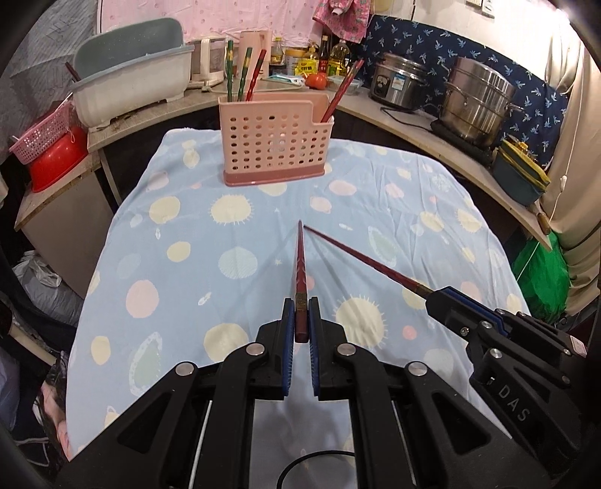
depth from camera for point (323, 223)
Roughly 13.1 inches
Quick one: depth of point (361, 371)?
Roughly 2.6 inches
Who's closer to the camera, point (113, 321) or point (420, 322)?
Point (113, 321)
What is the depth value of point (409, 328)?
Roughly 9.4 inches
